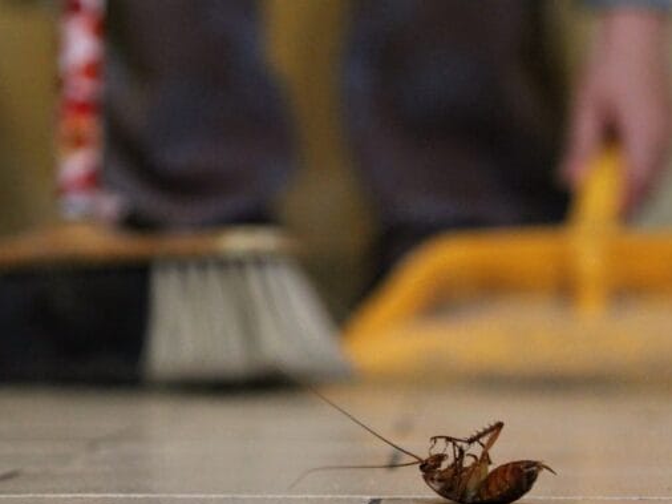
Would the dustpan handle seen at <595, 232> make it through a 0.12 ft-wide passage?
Yes.

